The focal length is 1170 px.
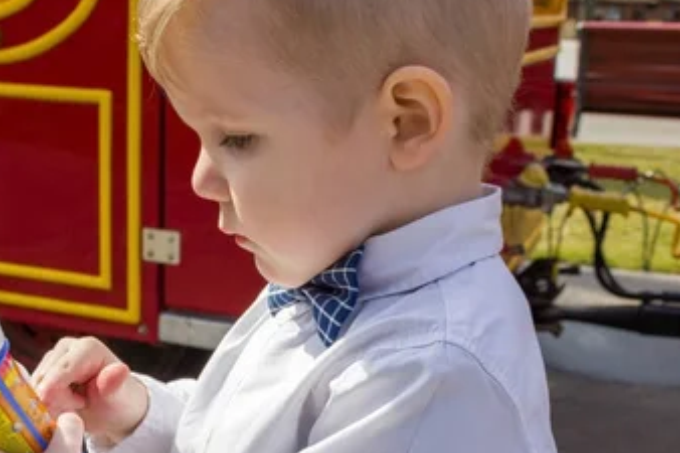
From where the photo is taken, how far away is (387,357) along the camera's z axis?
89 centimetres

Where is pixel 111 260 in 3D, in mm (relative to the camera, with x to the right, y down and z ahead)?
(-594, 89, 2999)

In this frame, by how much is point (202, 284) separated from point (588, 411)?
4.81 feet

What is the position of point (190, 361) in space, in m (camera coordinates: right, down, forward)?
(-0.45, 0.41, 3.50)

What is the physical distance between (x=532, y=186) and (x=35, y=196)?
1418mm

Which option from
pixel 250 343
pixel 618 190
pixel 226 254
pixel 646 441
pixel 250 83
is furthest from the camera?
pixel 618 190

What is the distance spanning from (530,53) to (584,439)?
4.07ft

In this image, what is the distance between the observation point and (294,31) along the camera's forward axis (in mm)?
857

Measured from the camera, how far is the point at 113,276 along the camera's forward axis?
3.01 metres

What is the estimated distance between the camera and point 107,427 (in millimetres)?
1224

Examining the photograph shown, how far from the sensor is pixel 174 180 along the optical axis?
291cm

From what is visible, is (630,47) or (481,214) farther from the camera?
(630,47)

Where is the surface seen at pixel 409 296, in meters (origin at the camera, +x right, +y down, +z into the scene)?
(0.06, 0.06, 0.94)

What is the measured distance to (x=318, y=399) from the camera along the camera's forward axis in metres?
0.94

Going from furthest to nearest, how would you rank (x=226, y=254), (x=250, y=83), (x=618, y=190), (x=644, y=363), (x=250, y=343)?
1. (x=618, y=190)
2. (x=644, y=363)
3. (x=226, y=254)
4. (x=250, y=343)
5. (x=250, y=83)

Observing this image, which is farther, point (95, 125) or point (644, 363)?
point (644, 363)

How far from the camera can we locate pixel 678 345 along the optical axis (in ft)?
15.1

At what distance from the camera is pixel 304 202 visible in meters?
0.92

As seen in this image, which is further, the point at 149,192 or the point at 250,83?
the point at 149,192

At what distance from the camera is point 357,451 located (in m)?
0.86

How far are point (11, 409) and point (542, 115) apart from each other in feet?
11.7

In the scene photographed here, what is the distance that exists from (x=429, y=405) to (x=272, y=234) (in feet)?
0.63

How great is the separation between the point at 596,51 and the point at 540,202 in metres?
4.29
